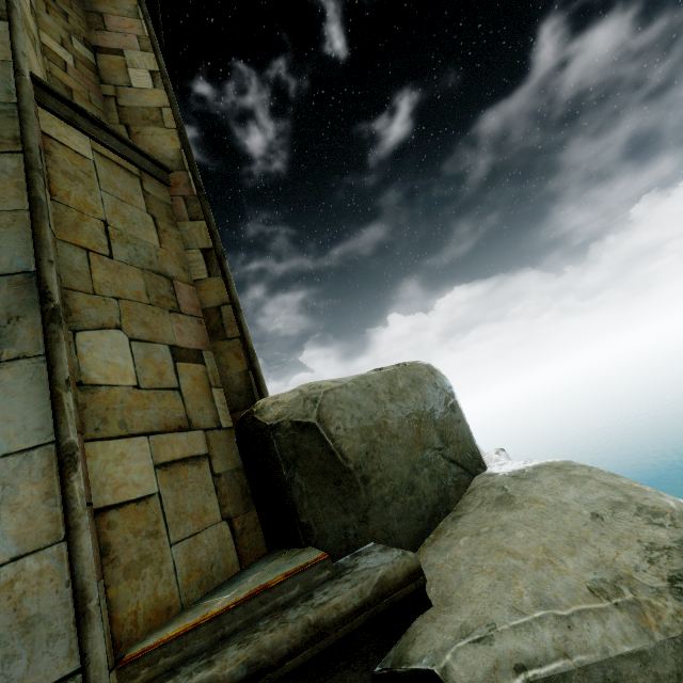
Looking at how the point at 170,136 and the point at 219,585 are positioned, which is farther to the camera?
the point at 170,136

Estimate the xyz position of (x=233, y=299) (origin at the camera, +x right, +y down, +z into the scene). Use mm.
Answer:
(-1253, -487, 3949)

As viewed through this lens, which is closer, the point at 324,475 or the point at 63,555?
the point at 63,555

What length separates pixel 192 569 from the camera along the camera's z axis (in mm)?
2434

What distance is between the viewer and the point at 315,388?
300 cm

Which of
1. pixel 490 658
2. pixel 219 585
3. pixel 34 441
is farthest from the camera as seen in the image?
pixel 219 585

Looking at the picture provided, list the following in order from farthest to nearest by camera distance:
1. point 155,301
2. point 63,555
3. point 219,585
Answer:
point 155,301 > point 219,585 > point 63,555

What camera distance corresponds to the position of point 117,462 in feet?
7.63

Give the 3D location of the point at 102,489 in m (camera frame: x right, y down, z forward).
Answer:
(-1.52, 0.94, 2.17)

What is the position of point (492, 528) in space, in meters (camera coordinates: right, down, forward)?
(1.10, 1.36, 2.48)

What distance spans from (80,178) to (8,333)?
1.89 m

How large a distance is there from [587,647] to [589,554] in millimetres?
608

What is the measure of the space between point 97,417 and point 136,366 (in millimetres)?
546

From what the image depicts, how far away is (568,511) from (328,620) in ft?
5.94

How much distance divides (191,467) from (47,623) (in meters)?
1.22

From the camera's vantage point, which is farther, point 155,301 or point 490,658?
point 155,301

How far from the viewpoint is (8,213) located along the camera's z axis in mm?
2383

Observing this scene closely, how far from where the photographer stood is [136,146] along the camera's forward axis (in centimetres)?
404

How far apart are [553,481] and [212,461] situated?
9.43 feet

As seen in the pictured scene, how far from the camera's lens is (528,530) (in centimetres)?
230

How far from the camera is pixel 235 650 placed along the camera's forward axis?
1729mm

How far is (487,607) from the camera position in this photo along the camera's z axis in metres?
1.84

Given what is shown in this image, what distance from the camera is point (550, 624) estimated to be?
1647 mm
